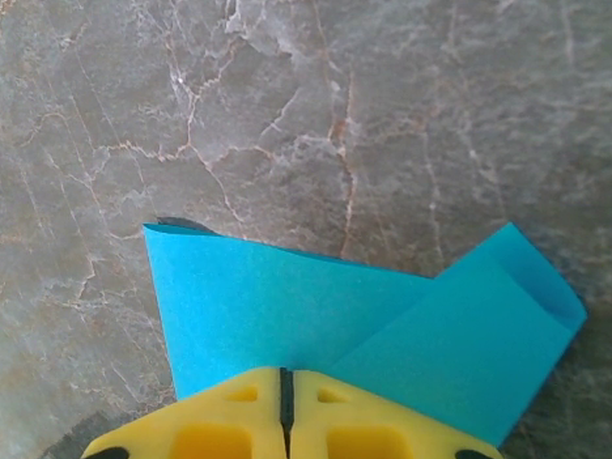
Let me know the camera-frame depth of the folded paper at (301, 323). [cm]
8.5 centimeters
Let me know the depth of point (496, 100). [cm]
5.6 centimeters
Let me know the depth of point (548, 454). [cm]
6.8 centimeters
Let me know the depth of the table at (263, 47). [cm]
7.3 centimeters
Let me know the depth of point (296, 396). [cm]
7.9 centimeters
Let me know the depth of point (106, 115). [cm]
10.3 centimeters
